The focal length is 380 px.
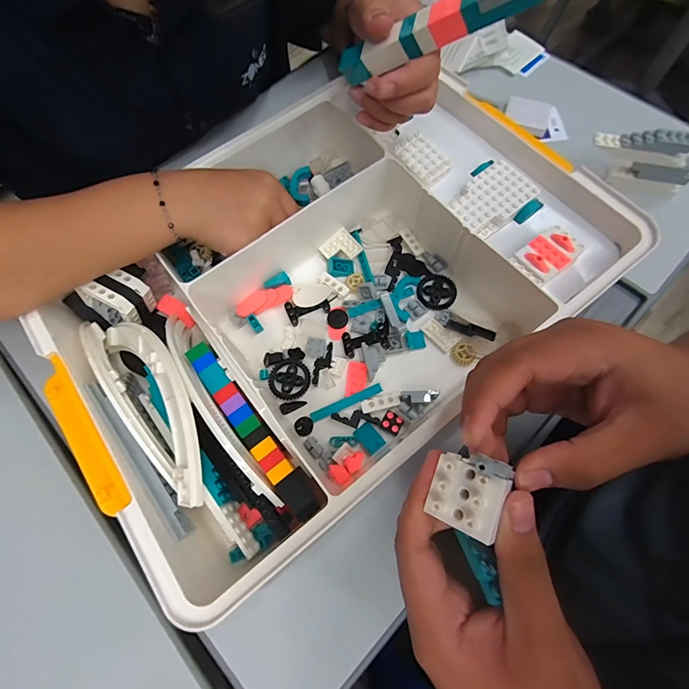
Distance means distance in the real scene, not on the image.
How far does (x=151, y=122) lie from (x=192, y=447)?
1.034ft

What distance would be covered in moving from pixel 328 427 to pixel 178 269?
7.76 inches

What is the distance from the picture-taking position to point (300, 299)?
34.8cm

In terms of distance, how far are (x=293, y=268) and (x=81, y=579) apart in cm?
34.2

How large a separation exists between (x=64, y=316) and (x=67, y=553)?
0.739 feet

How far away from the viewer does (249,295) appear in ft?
1.152

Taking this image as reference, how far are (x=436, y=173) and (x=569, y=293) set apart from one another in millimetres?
150

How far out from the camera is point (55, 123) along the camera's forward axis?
1.024ft

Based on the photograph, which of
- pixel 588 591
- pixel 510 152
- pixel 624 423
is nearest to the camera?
pixel 624 423

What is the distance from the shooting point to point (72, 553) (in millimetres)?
365

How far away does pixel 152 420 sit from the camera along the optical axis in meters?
0.283

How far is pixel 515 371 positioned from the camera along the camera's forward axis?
0.179m

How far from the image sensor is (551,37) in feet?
4.547

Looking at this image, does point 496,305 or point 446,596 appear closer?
point 446,596

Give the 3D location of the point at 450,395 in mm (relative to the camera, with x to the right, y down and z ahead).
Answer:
(91, 43, 322)

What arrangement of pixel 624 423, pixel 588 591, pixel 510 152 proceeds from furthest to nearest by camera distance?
pixel 510 152 > pixel 588 591 > pixel 624 423

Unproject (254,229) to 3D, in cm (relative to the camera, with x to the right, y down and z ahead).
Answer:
(-7.0, -9.0, 29.5)

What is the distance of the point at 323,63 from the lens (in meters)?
0.486

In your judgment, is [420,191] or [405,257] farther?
[405,257]

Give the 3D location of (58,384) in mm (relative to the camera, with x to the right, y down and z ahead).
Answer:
(-212, 29, 283)

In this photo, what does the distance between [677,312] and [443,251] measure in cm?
97.5

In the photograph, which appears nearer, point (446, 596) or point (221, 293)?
point (446, 596)

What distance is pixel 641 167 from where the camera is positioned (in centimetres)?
36.5
